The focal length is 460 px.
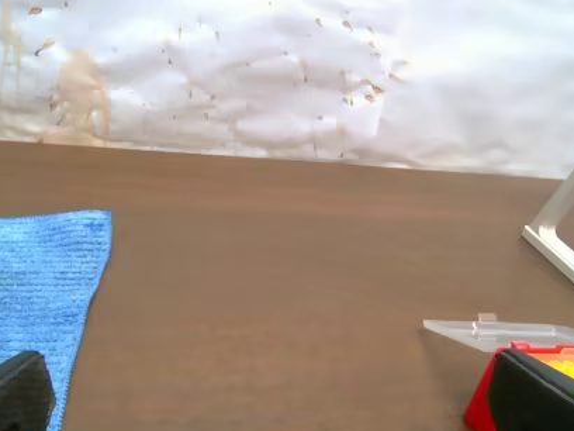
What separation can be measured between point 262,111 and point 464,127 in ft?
0.958

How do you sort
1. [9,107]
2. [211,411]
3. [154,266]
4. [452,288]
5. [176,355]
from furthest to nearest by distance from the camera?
[9,107]
[452,288]
[154,266]
[176,355]
[211,411]

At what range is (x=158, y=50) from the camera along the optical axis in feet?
1.754

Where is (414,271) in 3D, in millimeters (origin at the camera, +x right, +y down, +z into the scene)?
(121, 53, 446)

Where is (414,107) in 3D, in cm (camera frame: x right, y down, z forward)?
(17.3, -14.7, 63.2)

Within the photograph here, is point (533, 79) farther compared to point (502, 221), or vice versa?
point (533, 79)

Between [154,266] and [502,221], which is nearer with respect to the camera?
[154,266]

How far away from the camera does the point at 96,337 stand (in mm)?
308

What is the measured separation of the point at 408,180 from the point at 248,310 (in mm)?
355

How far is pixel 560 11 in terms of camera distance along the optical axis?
609 millimetres

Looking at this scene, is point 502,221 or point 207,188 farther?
point 502,221

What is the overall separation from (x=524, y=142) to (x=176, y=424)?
639 mm

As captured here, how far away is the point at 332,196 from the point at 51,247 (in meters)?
0.315

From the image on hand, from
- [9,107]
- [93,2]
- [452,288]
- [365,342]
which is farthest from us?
[9,107]

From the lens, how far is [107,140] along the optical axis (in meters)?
0.572

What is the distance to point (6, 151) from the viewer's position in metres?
0.517

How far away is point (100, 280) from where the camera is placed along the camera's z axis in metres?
0.357

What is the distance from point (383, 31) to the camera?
575 millimetres

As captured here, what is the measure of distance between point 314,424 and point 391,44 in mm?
473

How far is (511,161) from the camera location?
0.704 metres

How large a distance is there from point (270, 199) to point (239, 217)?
59 mm

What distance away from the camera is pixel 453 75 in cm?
62.1

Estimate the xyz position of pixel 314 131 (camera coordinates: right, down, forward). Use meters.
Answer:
(0.036, -0.113, 0.620)
